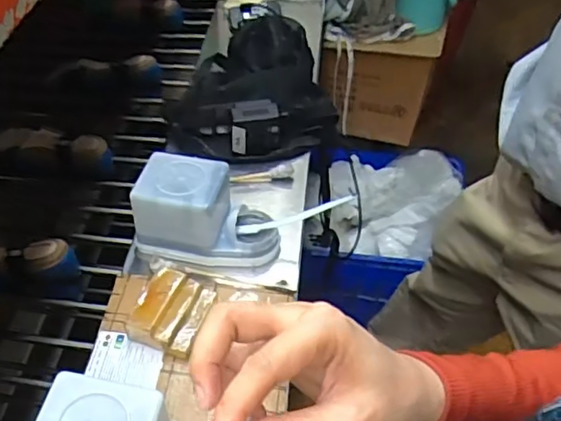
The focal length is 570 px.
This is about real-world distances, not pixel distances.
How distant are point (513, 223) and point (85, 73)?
33.21 inches

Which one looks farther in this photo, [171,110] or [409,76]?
[409,76]

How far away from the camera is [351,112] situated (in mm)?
1632

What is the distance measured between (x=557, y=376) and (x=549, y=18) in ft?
8.14

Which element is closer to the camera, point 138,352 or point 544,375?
point 544,375

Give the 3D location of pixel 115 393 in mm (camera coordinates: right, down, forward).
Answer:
(-156, 173, 505)

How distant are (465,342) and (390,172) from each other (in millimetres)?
640

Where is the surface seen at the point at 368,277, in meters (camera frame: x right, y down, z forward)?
(0.217, 0.175, 1.501)

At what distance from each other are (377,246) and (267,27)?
66.4 cm

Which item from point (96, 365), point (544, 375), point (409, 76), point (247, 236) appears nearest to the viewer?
point (544, 375)

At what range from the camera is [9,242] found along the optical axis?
881 mm

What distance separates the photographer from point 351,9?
1489 mm

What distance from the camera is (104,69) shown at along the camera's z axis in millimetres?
1163

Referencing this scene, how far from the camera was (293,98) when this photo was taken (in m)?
0.99

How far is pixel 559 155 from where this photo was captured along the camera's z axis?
64.7 cm

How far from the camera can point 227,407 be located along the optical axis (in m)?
0.23

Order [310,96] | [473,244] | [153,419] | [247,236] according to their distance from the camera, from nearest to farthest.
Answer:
[153,419], [247,236], [473,244], [310,96]

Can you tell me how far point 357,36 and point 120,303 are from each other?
40.46 inches

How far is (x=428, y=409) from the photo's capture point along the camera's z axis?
0.29 meters

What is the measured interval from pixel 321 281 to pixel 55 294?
82.9 cm

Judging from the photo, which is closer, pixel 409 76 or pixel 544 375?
pixel 544 375

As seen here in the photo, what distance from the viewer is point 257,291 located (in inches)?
29.26

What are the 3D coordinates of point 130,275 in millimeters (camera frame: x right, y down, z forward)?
(-202, 88, 739)
